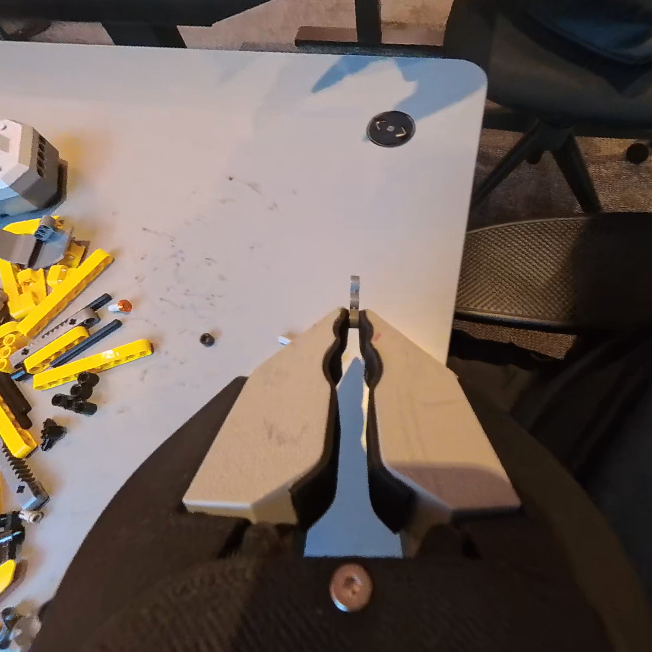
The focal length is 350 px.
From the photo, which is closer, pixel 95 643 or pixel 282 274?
pixel 95 643

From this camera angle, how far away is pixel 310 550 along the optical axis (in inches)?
6.52

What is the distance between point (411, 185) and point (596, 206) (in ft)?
2.989

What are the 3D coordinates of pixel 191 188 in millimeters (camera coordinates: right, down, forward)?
(-96, -100, 270)

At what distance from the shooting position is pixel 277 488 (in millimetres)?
66

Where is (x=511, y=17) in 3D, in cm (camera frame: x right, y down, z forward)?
(30.6, -50.3, 56.9)

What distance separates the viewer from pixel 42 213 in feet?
0.938

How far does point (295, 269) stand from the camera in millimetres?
228

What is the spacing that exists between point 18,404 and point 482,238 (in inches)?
12.57

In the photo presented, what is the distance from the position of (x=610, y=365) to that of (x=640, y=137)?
108.7 centimetres

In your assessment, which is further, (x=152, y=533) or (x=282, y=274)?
(x=282, y=274)

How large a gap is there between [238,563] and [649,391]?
21.3 centimetres

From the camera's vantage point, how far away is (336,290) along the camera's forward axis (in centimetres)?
21.7

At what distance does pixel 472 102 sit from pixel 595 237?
131mm

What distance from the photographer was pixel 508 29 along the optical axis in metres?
0.578

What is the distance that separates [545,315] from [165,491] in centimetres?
24.0

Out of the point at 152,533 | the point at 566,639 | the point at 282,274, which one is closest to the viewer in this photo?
the point at 566,639

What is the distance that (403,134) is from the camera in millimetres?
254

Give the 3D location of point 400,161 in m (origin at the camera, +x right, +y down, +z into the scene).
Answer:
(0.054, -0.115, 0.246)

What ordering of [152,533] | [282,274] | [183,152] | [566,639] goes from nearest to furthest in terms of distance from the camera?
[566,639]
[152,533]
[282,274]
[183,152]

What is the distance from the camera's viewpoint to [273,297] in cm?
22.3

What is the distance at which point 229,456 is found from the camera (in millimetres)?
74

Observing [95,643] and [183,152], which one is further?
[183,152]
